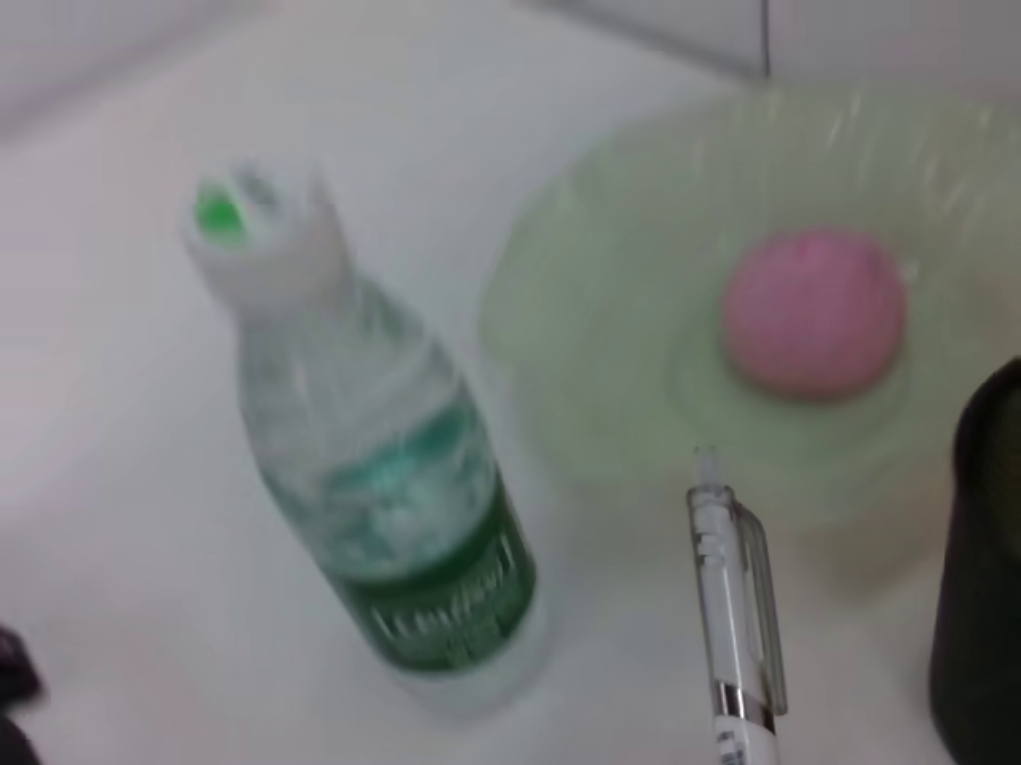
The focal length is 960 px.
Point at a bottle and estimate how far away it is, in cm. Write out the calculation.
Pixel: (362, 423)
Endpoints: (265, 481), (468, 392)
Size in the image = √((468 − 265)² + (481 − 392)²) = 222 px
True size ≈ 5.7 cm
Depth = focal length × true size ÷ size in the image = 960 × 5.7 ÷ 222 = 24.6 cm
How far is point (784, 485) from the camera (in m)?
0.356
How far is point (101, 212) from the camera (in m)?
0.676
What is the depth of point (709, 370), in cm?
40.0
